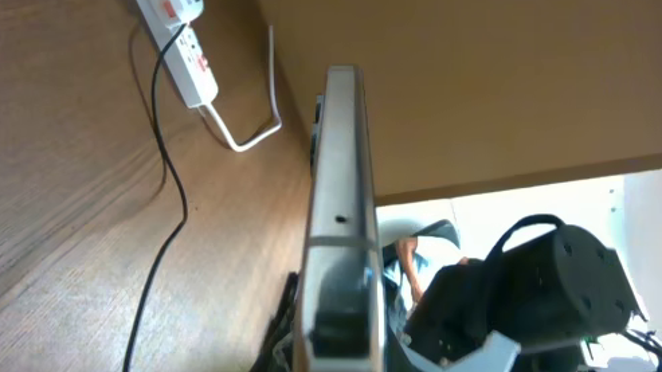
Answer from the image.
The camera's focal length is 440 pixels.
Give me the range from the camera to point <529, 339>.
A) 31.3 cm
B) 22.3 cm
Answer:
B) 22.3 cm
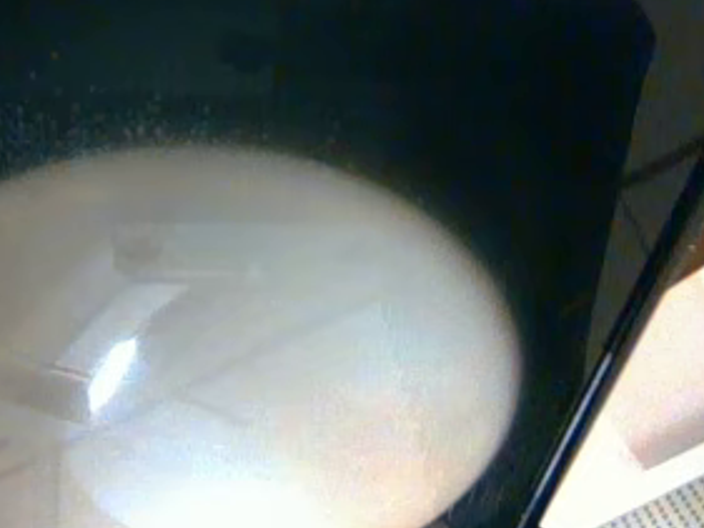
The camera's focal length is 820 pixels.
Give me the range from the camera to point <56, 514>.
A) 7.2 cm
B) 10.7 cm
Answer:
A) 7.2 cm
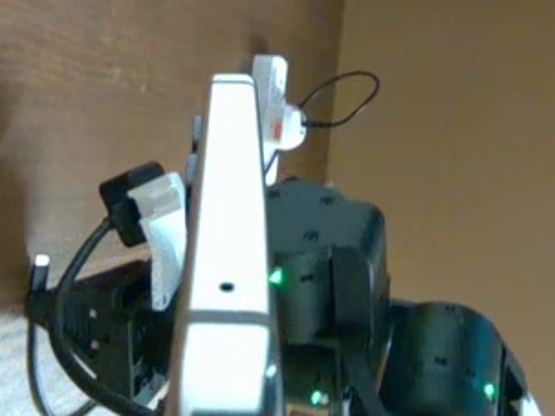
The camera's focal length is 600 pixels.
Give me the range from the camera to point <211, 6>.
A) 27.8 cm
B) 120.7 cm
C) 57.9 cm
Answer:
C) 57.9 cm
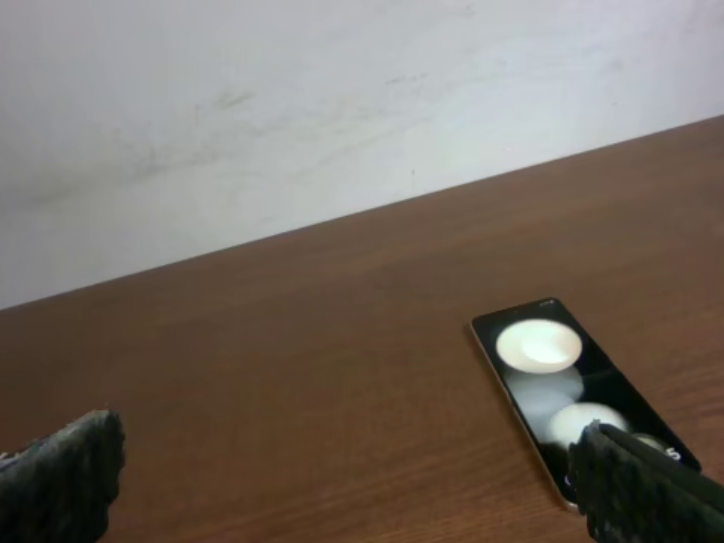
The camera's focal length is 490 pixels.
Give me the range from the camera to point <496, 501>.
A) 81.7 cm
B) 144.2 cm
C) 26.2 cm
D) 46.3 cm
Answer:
C) 26.2 cm
